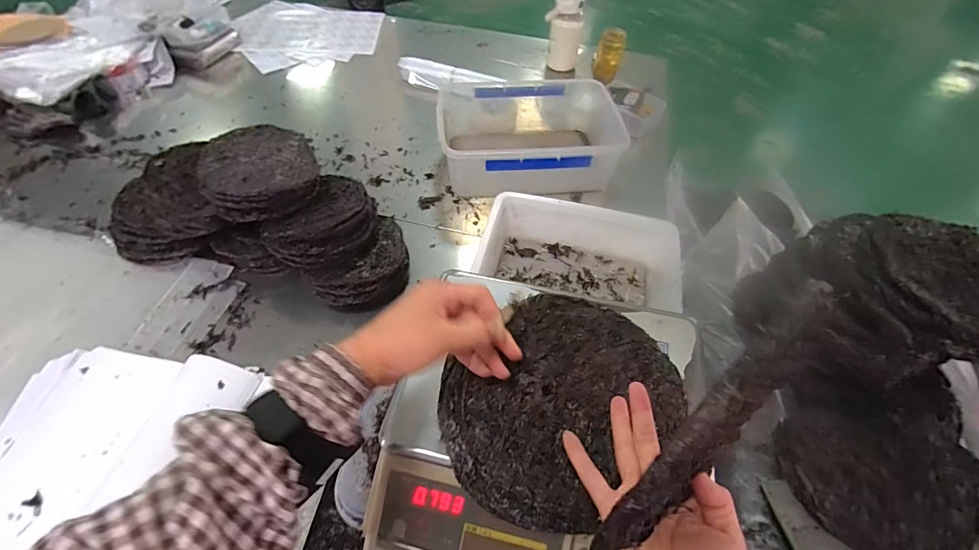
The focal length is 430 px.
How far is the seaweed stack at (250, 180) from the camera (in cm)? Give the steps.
Endpoints: (196, 174), (320, 174)
True span ≈ 22.7 cm
Span in pixels = 320 − 196 = 124 px
Depth = focal length × true span ÷ span in pixels = 430 × 22.7 ÷ 124 = 78.7 cm
